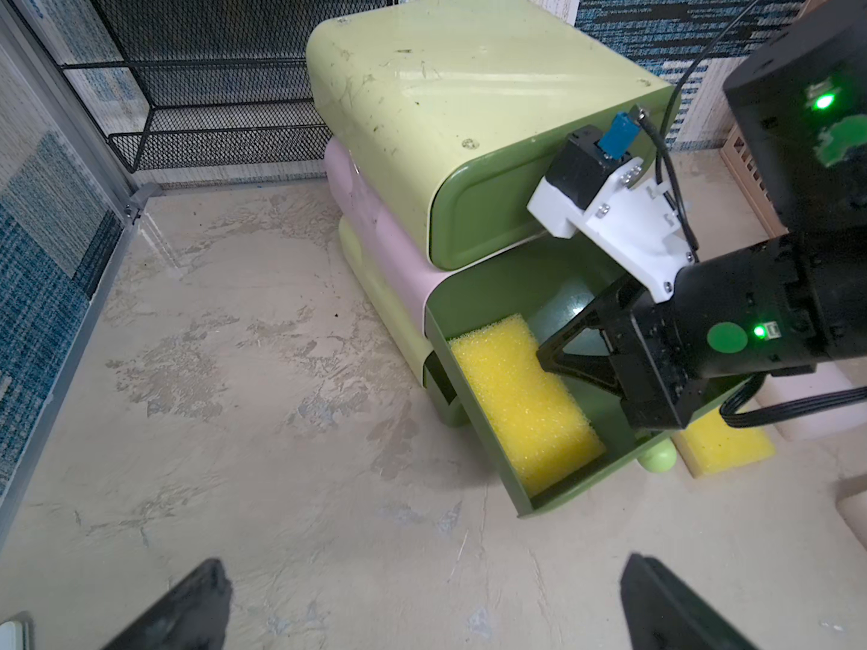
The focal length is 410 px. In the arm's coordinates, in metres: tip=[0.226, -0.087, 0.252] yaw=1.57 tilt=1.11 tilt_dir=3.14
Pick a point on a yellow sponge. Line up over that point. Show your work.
Yellow sponge: at (549, 440)
Spot straight below the gripper: (428, 640)
Gap right in the image ≈ 0.081 m
Gap up in the image ≈ 0.102 m
Image right, in the arm's axes = (cos(yaw), sin(yaw)) = (cos(1.57), sin(1.57)) = (0.001, 1.000)
Image up, in the arm's axes = (-sin(yaw), cos(yaw)) = (-1.000, 0.001)
Move = gap right × image right + gap up × image up = 0.081 × (0.001, 1.000) + 0.102 × (-1.000, 0.001) = (-0.102, 0.081) m
Goal = tip + move = (0.226, -0.087) + (-0.102, 0.081) = (0.124, -0.006) m
Length of the move = √((-0.102)² + 0.081²) = 0.130 m
Already lined up (within 0.02 m)? 0.130 ≥ 0.02, so no
